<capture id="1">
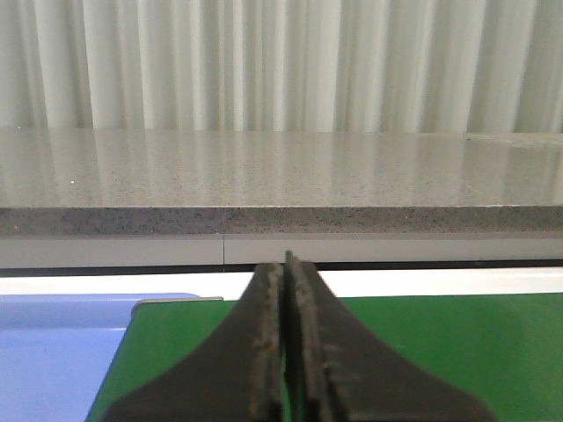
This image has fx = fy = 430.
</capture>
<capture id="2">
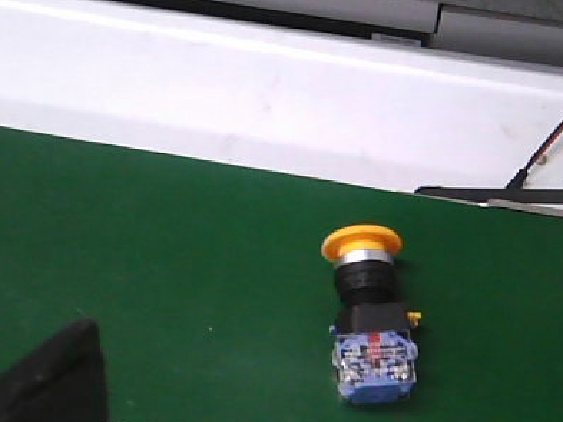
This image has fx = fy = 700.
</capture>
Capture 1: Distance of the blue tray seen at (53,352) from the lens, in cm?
41.4 cm
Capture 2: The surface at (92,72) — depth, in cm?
51.9 cm
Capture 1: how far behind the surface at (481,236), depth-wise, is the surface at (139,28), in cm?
40.8 cm
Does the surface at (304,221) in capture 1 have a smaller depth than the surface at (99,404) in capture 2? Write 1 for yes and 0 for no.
0
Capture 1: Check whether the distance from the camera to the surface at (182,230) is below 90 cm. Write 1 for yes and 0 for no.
1
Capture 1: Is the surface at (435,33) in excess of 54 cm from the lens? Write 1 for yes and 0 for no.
1
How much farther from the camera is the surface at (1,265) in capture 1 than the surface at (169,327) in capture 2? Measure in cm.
22.4 cm
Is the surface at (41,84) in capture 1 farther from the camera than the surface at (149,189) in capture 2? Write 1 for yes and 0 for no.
1
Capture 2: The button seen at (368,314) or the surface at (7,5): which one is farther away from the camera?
The surface at (7,5)
